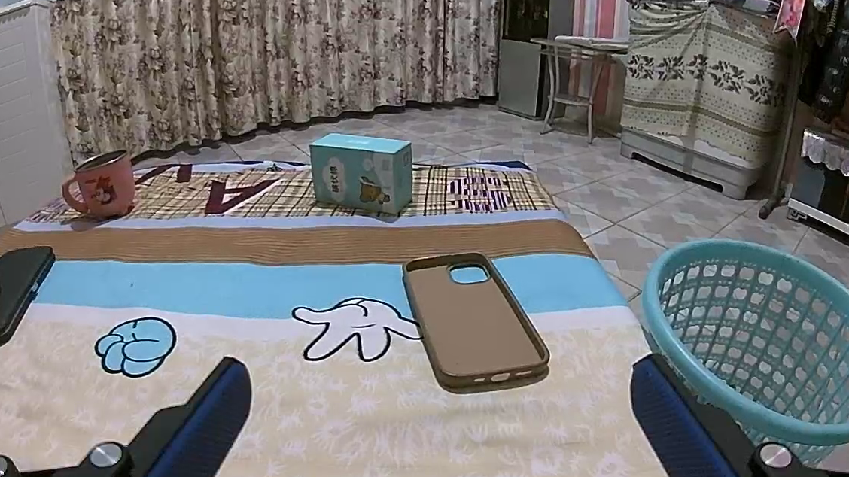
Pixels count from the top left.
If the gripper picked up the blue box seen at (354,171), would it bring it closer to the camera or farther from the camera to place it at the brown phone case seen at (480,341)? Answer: closer
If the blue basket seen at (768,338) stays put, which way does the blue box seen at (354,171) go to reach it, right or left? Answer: right
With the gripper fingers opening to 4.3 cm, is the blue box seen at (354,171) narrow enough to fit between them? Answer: No.
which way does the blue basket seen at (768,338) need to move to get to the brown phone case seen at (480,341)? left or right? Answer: left
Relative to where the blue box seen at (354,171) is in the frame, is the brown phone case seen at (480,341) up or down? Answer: down
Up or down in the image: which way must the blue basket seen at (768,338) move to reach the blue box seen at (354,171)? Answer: up
